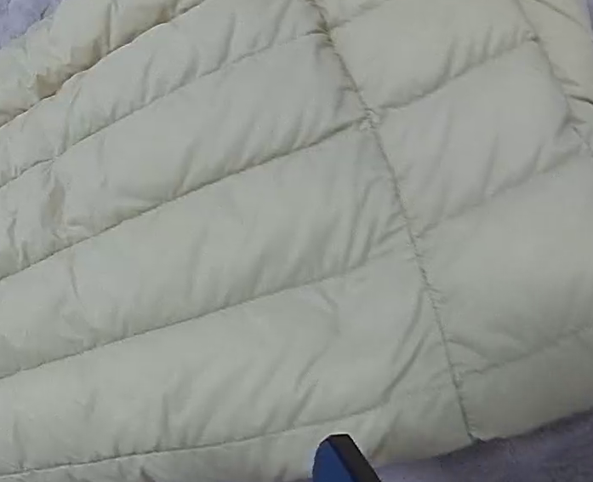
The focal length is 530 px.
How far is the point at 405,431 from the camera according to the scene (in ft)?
0.598

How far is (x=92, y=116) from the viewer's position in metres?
0.233

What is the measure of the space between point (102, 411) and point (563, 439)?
20.7 centimetres

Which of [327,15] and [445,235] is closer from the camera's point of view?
[445,235]

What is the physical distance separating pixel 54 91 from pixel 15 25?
6.94 inches

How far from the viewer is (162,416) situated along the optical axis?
20.8 cm

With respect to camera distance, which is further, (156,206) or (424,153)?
(156,206)

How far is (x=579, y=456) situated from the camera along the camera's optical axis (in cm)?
18.6

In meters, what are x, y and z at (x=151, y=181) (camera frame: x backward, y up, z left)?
(-0.220, 0.026, 0.061)

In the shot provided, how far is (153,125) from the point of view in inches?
8.72

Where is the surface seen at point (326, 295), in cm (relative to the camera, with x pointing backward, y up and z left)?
(-19.6, -2.0, -1.1)

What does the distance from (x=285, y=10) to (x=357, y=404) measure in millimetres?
163

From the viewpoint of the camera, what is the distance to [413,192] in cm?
18.9

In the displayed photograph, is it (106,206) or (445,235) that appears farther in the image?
(106,206)

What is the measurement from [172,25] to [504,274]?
0.174m

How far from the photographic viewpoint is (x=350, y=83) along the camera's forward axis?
0.204 m

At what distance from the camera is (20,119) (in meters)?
0.251

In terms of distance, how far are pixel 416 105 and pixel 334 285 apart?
76mm

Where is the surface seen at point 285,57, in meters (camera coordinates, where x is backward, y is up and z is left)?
(-0.210, 0.076, 0.001)

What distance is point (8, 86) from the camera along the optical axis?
0.826 feet

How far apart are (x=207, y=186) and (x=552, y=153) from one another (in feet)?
0.449
